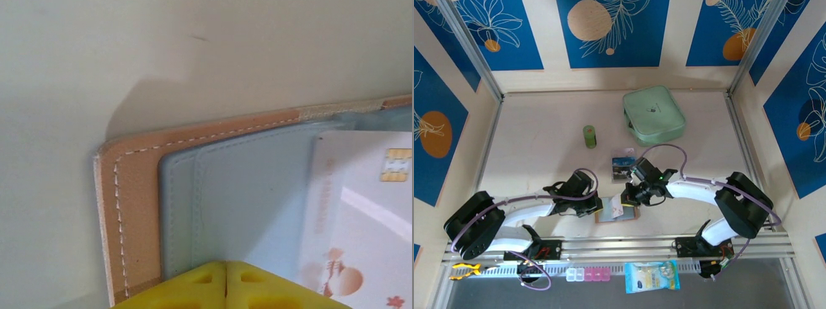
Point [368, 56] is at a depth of 4.3 inches.
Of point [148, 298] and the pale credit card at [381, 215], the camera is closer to point [148, 298].
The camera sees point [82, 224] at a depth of 2.8 inches.
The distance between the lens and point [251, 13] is 3.0 inches.
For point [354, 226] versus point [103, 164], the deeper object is point [354, 226].
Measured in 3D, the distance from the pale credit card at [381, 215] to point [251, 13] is 3.1 inches.
